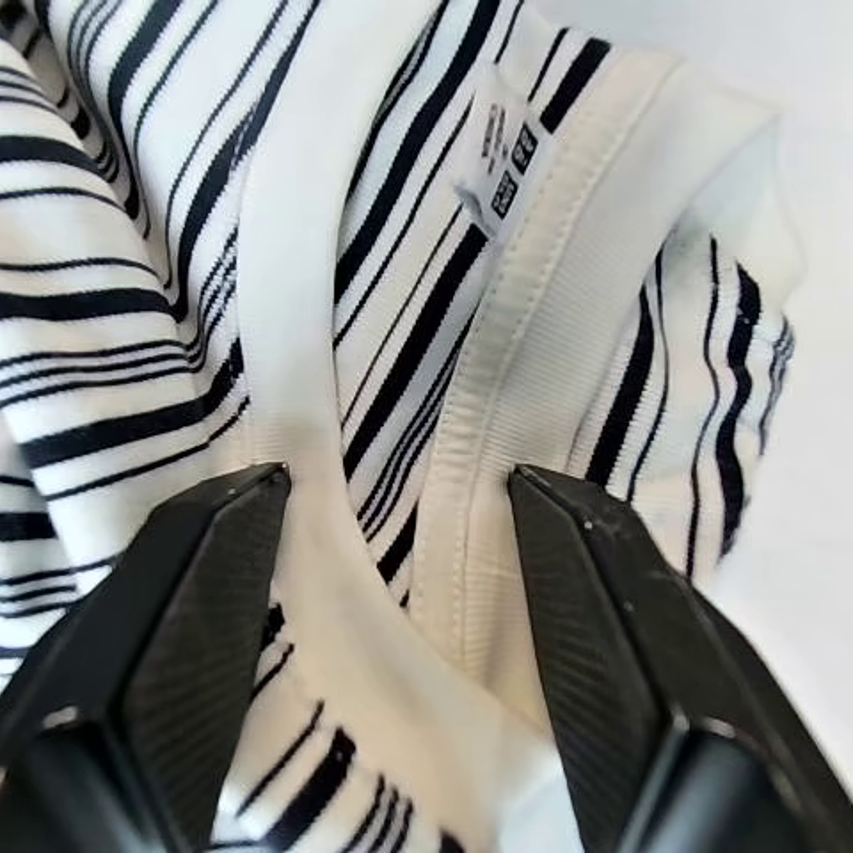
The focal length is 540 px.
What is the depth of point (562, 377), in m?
0.103
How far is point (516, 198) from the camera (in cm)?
10.0
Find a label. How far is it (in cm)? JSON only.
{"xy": [507, 150], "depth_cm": 10.3}
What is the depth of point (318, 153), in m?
0.106
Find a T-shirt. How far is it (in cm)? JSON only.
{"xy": [404, 249], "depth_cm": 10.9}
